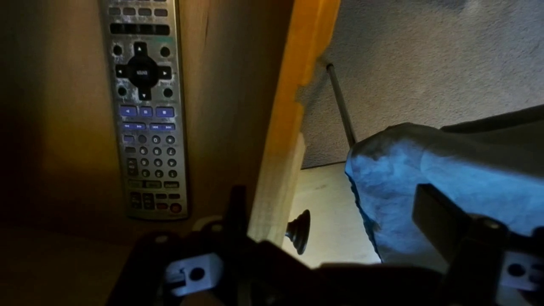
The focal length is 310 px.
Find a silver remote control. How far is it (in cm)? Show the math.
Position in the image: (148, 140)
Edges: (114, 111), (183, 107)
Span in the image = √((183 − 114)² + (111 − 107)²) = 69 px
Actual span ≈ 5.3 cm
Depth = focal length × actual span / span in the image = 310 × 5.3 / 69 = 23.8 cm
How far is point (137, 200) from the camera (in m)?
0.258
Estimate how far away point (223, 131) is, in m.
0.246
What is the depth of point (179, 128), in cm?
24.2
